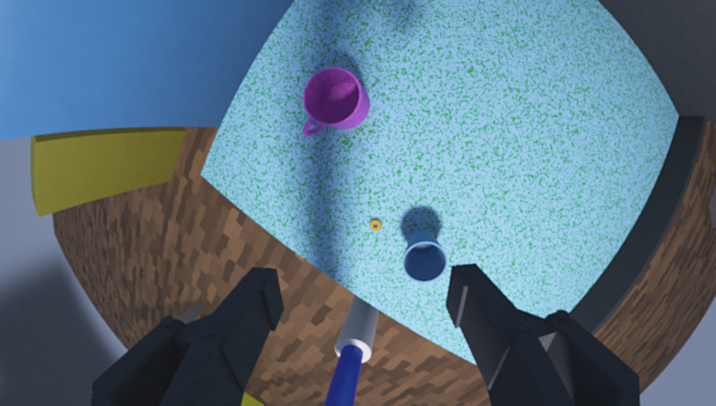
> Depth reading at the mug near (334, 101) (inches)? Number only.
17.7
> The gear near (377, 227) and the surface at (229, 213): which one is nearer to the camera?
gear near (377, 227)
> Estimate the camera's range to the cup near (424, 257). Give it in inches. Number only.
18.5
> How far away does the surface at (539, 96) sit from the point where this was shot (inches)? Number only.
14.8
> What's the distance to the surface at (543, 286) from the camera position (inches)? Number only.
17.9
